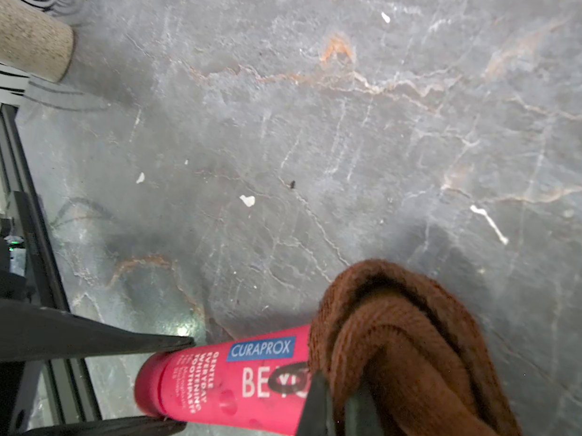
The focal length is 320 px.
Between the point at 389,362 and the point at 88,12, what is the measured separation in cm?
44.8

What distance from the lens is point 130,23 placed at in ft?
0.967

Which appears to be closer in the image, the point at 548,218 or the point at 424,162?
the point at 548,218

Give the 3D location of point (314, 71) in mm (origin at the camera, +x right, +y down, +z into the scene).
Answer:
(12, -67, 152)

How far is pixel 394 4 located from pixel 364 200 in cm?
7.9

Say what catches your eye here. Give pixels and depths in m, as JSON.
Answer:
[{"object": "tube", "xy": [227, 382], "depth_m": 0.131}, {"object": "bunched brown cloth", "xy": [408, 362], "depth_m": 0.080}]

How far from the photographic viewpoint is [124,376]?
0.773 feet

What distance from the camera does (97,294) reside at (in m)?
0.275

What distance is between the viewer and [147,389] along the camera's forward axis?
16.1 cm

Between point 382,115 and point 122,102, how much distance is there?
0.246 m

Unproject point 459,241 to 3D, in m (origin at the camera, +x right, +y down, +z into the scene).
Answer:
(0.058, 0.008, 0.102)

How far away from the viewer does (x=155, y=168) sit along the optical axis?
239 mm

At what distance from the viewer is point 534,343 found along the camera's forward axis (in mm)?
86

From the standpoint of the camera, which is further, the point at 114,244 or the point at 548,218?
the point at 114,244

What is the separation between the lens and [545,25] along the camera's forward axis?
0.292 ft

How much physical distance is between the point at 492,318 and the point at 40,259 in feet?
1.320

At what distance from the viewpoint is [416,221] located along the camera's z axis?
0.113m
